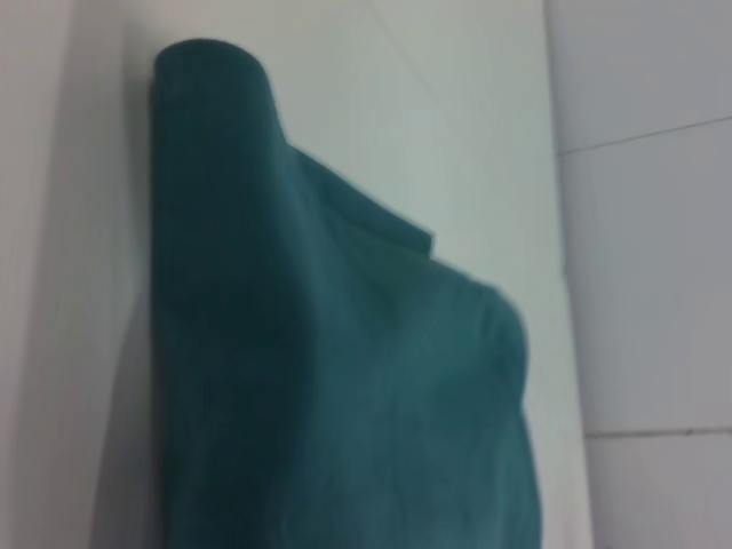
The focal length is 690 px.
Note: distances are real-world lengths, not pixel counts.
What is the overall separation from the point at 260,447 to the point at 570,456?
25.42 inches

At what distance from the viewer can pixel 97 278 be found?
0.21 m

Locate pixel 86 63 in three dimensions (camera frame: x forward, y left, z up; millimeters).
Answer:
(215, 83, 66)

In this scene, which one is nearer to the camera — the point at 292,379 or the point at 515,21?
the point at 292,379

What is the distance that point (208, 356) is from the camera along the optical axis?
20.4cm

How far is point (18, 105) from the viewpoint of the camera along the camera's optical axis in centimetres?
19.1

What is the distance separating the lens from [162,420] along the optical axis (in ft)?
0.72

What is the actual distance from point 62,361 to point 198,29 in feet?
0.47

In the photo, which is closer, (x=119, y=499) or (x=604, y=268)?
(x=119, y=499)

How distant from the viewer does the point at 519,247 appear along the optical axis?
69.1cm

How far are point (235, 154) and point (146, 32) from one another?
0.06 meters

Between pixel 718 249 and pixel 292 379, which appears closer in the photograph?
pixel 292 379

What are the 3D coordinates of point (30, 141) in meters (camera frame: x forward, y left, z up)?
(0.192, 0.090, 0.038)

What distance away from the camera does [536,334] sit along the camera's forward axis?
704 mm

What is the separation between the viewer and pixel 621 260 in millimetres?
867

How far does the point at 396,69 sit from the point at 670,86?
0.58m

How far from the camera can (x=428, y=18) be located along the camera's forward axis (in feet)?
1.74

